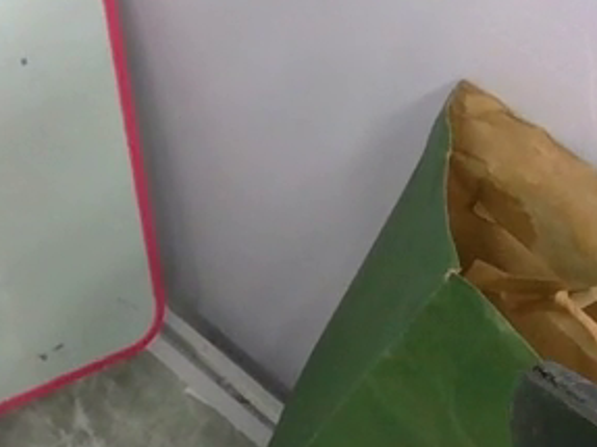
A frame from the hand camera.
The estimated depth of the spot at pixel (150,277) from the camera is 51.4 cm.
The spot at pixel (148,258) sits 50.9 cm from the camera.
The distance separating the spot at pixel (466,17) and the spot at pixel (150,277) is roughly 24.7 cm.
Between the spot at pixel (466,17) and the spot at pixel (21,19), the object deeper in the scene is the spot at pixel (21,19).
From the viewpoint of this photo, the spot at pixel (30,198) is 45.3 cm away.
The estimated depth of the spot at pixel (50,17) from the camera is 43.1 cm.
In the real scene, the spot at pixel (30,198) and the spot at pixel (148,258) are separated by 8.2 cm, point to point.
